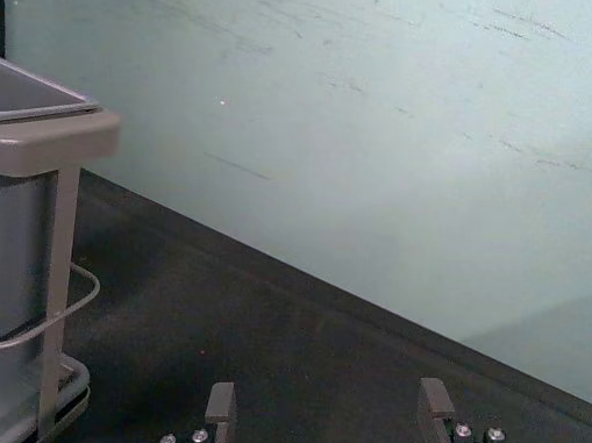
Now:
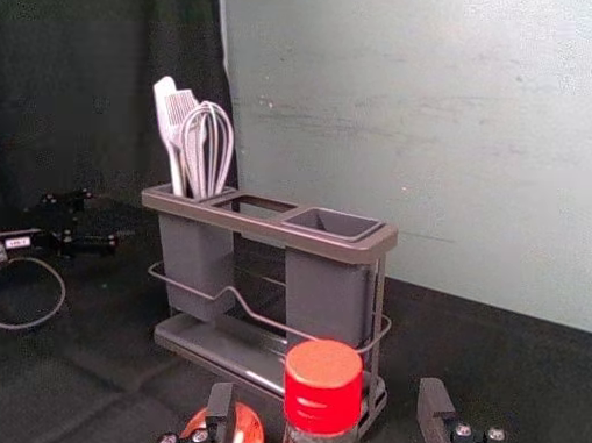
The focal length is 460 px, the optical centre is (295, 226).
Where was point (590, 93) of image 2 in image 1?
[443, 40]
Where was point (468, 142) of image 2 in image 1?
[305, 63]
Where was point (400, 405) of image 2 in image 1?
[111, 413]
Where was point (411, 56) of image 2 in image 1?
out of view
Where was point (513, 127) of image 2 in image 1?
[357, 58]
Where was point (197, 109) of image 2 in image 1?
out of view
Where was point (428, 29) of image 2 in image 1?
out of view
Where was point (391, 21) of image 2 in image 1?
out of view
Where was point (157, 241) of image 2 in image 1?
out of view
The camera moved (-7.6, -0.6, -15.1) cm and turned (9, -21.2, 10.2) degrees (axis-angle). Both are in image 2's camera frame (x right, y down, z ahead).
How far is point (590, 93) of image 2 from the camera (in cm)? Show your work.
In image 1: (443, 40)
Lens distortion: small
Without the rotation = (443, 40) rotated by (-9, 21.2, -10.2) degrees = (612, 50)
Shift in y = 50 - 93 = -43 px
Pixels from centre = 50 - 226 = -176 px
Depth = (focal length * move down - pixels from centre * move ahead) / shift = (460 * (-0.6) - (-176) * (-15.1)) / (-43) = (-276 - 2657.6) / (-43) = -2933.6 / (-43) = 68.2 cm
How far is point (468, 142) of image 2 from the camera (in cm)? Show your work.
In image 1: (305, 63)
Lens distortion: small
Without the rotation = (305, 63) rotated by (-9, 21.2, -10.2) degrees = (455, 118)
Shift in y = 118 - 142 = -24 px
Pixels from centre = 118 - 226 = -108 px
Depth = (focal length * move down - pixels from centre * move ahead) / shift = (460 * (-0.6) - (-108) * (-15.1)) / (-24) = (-276 - 1630.8) / (-24) = -1906.8 / (-24) = 79.5 cm
